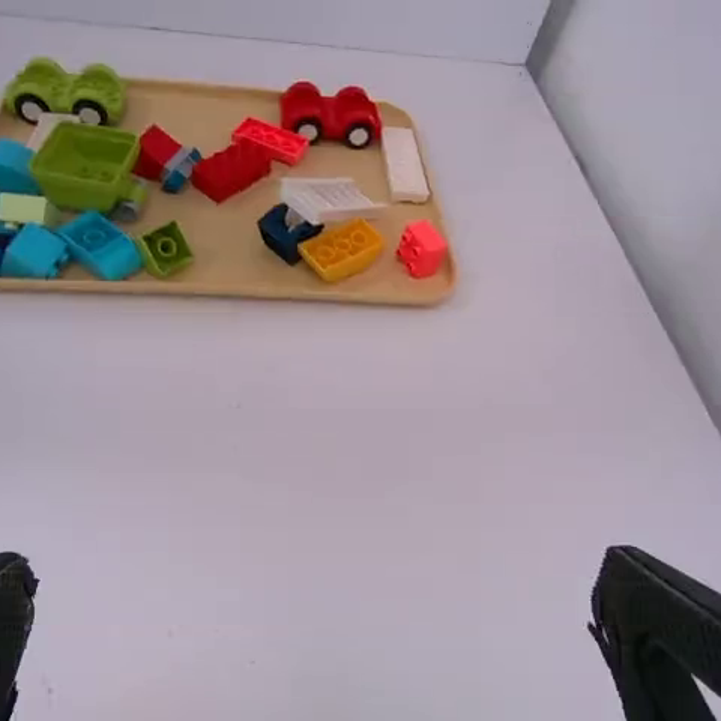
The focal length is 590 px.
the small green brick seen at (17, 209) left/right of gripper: Left.
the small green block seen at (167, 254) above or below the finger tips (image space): Above.
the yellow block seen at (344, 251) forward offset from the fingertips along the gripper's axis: 14.6 inches.
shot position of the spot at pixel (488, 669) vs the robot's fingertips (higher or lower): Lower.
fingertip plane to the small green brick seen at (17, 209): 13.5 inches.
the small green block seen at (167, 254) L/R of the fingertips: Left.
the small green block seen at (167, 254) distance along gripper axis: 13.6 inches.
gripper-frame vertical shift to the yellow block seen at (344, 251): 1.7 inches down.
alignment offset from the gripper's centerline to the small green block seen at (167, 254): 4.2 inches to the left / 1.5 inches down.
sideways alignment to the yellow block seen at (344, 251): 0.8 inches to the right.
